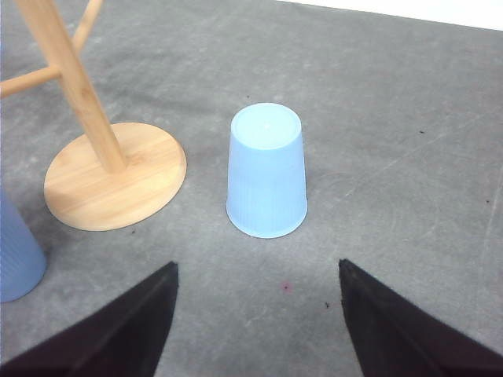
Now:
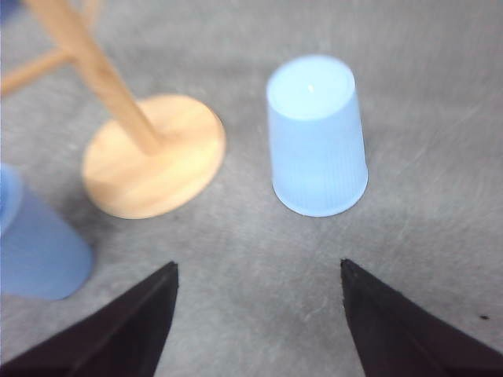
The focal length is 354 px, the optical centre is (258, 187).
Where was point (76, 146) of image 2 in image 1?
[38, 159]
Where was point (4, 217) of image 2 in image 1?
out of view
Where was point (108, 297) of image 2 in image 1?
[60, 300]
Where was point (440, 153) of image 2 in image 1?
[365, 193]
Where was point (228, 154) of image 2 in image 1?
[187, 179]
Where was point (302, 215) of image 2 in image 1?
[250, 236]
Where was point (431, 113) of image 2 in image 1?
[360, 161]
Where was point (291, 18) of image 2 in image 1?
[251, 72]
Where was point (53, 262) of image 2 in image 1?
[11, 262]
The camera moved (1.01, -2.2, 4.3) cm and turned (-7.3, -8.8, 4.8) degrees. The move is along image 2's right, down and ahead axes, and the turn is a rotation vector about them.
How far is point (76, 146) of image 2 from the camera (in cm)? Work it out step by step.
Same point in image 1: (38, 159)
Lens distortion: small
Corrected for the turn = (38, 159) rotated by (7.3, 8.8, -4.8) degrees = (102, 132)
Disparity in x = 102 − 76 = 26 px
Pixels from centre = 102 − 258 = -156 px
Depth = (focal length × move right − pixels from centre × move ahead) / disparity = (354 × 1.01 − (-156) × 4.3) / 26 = (357.54 − (-670.8)) / 26 = 1028.34 / 26 = 39.6 cm
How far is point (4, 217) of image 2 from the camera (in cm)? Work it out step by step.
Same point in image 1: out of view, so can't triangulate
Depth ≈ 22.7 cm
